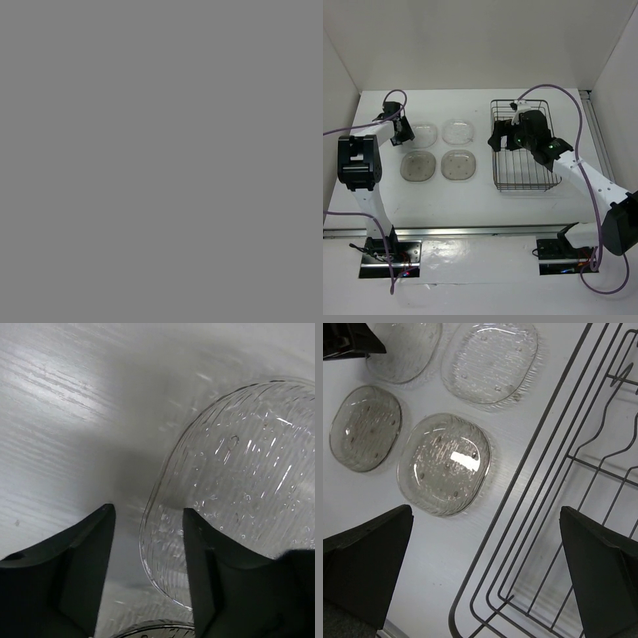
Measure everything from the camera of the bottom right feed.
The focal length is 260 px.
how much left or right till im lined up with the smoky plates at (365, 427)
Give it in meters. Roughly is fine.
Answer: Probably 0.22 m to the left.
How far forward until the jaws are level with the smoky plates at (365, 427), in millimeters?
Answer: Close to 275 mm.
